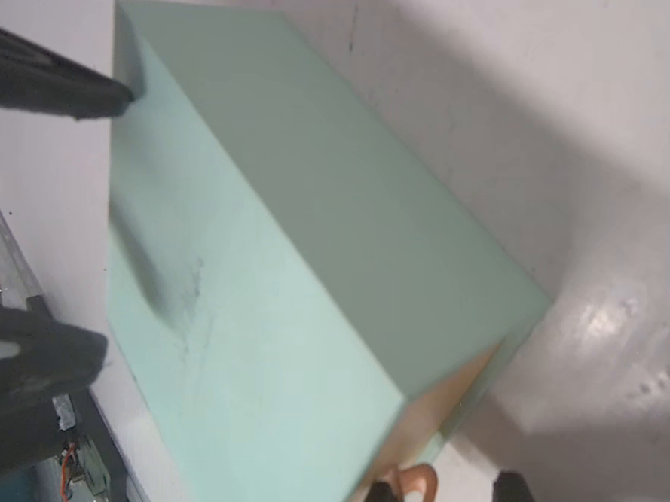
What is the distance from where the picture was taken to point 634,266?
0.066 m

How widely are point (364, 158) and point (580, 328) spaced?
43 millimetres

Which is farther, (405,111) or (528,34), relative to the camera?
(405,111)

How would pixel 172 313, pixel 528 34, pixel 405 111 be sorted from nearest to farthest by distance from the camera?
pixel 528 34 < pixel 405 111 < pixel 172 313

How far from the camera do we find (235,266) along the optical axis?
8.7 centimetres

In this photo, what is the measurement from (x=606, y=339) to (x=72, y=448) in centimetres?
43.8

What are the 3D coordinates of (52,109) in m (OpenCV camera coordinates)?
(-0.054, -0.026, 0.102)

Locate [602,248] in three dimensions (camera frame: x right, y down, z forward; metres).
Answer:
(0.038, 0.000, 0.068)

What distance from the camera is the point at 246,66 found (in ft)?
0.307

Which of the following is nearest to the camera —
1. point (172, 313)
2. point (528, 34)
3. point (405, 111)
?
point (528, 34)

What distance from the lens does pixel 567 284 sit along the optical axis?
0.075 m

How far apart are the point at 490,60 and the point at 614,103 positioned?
20mm

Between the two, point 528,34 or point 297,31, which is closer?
point 528,34

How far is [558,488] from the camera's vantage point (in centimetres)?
8.9

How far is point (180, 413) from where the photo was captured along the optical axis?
130mm

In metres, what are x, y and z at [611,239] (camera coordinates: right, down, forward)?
(0.039, -0.002, 0.067)

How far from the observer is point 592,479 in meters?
0.084

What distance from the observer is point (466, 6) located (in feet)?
0.239

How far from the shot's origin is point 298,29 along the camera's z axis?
0.105 m

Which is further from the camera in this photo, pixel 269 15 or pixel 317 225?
pixel 269 15

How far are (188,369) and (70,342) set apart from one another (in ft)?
0.084

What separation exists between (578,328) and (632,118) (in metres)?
0.032

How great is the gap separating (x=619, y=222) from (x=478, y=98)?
2.7 cm
